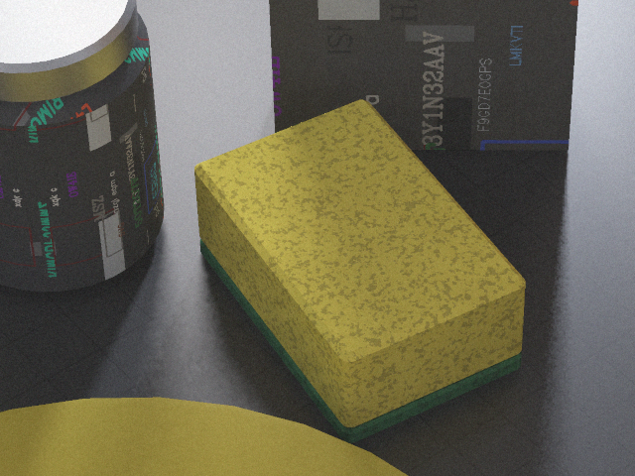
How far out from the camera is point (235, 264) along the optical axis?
2.519 ft

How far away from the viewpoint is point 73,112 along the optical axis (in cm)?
73.0

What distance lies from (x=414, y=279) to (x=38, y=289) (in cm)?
12.3

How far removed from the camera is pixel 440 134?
0.822 m

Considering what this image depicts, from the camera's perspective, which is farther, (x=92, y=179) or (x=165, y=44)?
(x=165, y=44)

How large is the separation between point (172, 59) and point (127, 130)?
0.389 ft

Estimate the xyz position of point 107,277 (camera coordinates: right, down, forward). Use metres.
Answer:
(-0.065, 0.012, 0.780)

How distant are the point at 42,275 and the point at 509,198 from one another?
0.154 metres

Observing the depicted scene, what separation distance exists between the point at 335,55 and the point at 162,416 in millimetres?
142

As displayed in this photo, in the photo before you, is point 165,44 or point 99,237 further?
point 165,44

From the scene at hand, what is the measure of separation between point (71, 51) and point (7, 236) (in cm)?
7.2

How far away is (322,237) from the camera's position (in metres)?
0.746

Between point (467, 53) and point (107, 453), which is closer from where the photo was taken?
point (107, 453)

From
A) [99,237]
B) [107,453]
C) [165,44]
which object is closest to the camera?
[107,453]

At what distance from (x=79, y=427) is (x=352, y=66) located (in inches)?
6.18

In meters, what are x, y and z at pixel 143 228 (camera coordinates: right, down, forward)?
(-0.054, -0.003, 0.781)

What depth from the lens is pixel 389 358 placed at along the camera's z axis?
0.721 meters

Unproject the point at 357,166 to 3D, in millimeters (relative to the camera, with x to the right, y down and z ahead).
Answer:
(12, -22, 767)

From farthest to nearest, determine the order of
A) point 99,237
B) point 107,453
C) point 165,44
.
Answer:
point 165,44 → point 99,237 → point 107,453

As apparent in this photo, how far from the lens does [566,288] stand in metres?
0.782

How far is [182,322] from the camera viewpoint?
775mm

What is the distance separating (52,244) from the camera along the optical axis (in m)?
0.763

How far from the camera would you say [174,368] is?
2.500 ft
